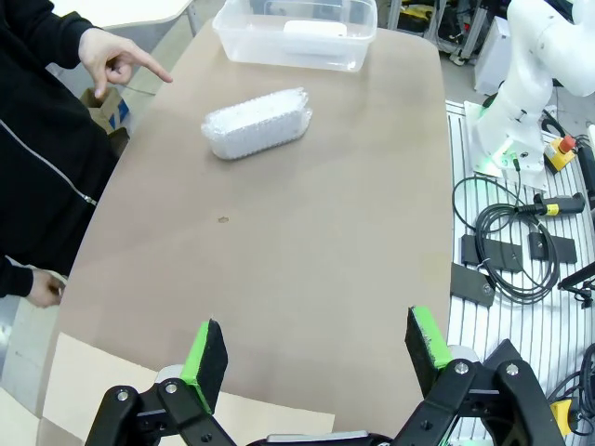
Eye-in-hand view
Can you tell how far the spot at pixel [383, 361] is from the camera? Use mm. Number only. 421
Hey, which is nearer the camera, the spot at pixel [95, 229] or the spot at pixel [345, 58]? spot at pixel [95, 229]
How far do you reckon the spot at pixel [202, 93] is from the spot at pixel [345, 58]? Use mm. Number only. 295
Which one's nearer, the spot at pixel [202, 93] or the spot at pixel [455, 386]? spot at pixel [455, 386]
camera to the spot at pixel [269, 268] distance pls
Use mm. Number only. 478
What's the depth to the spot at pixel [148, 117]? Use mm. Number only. 606
